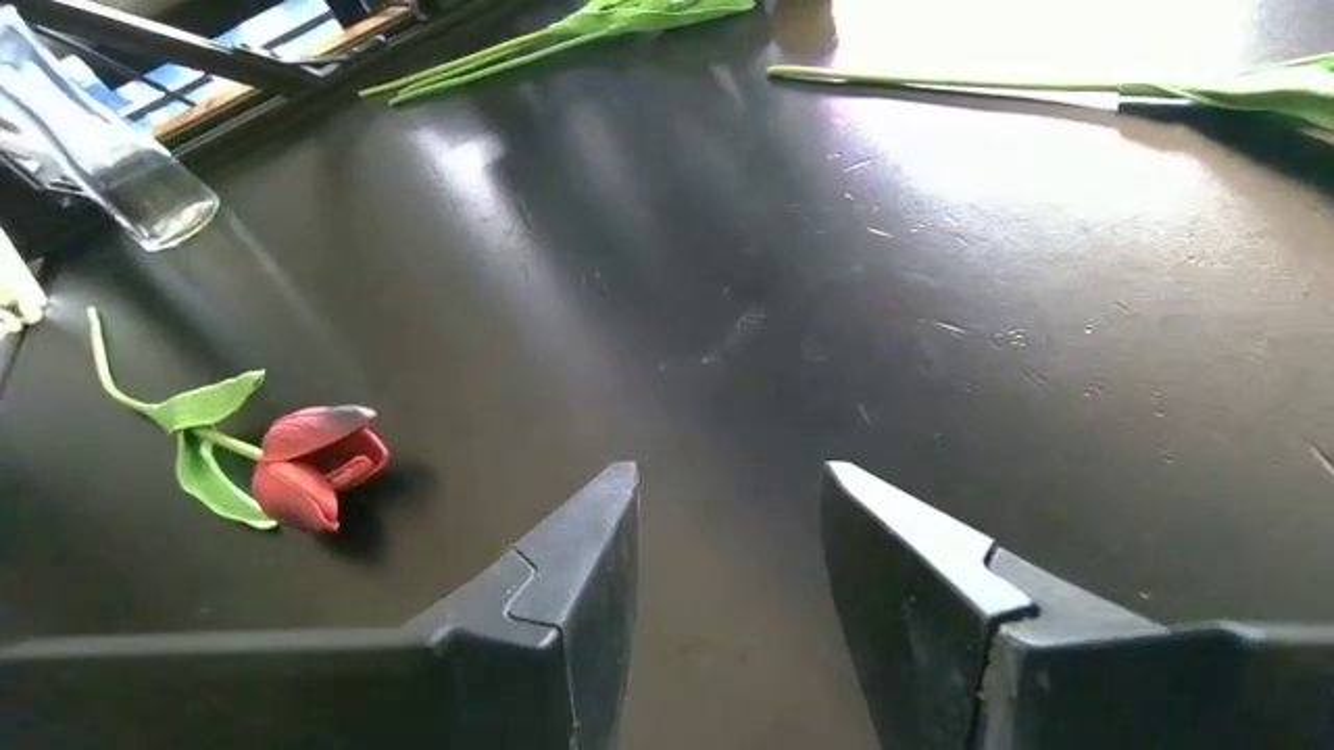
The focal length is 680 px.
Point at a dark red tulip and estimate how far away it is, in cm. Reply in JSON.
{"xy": [326, 455], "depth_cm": 25.2}
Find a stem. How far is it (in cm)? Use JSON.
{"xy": [205, 434], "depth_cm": 29.0}
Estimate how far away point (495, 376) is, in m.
0.288
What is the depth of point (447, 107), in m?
0.484
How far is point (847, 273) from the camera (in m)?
0.268
